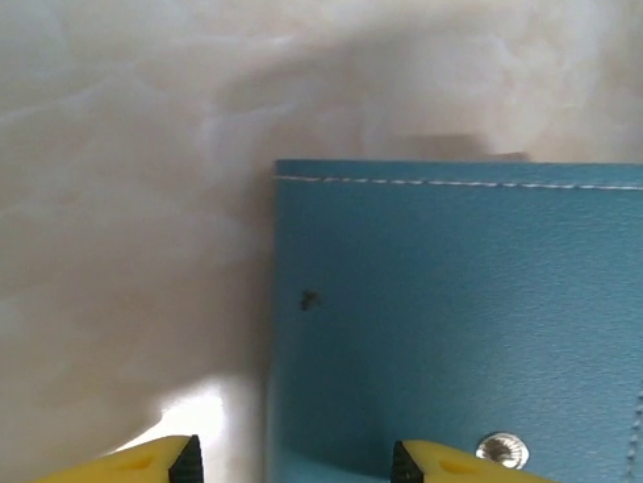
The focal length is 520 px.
Roughly how far is the spot at pixel [301, 15] from the spot at pixel [354, 153] in the actual scene?

Around 3.0 cm

How far into the scene is the spot at pixel [474, 283], counting from the camera?

Around 9.0 cm

Quick one: depth of the spot at pixel [354, 153]?

Around 11.5 cm

Estimate the camera's range to the spot at pixel [179, 137].

Around 9.4 cm

